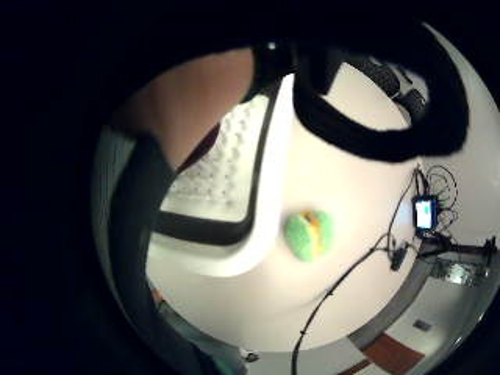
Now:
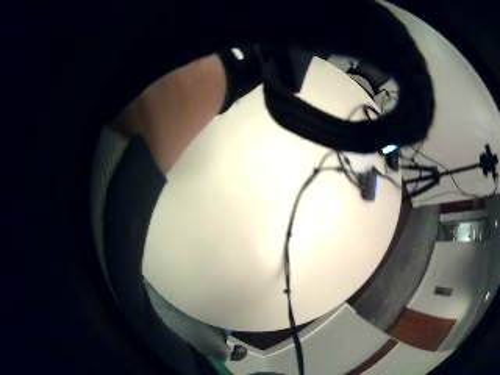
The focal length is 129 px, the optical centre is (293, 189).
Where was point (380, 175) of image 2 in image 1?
[408, 246]
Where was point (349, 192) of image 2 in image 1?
[384, 266]
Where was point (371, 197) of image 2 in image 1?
[397, 268]
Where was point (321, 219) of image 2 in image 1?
[360, 289]
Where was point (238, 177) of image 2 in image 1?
[314, 268]
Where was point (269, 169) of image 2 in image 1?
[340, 259]
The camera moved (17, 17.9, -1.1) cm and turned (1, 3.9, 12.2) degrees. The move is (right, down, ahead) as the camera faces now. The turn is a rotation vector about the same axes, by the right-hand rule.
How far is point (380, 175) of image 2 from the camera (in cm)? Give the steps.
Same point in image 1: (408, 246)
Lens distortion: too large to triangulate
Depth: about 36.7 cm
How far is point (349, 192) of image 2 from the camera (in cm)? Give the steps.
Same point in image 1: (384, 266)
Lens distortion: too large to triangulate
Depth: about 31.5 cm
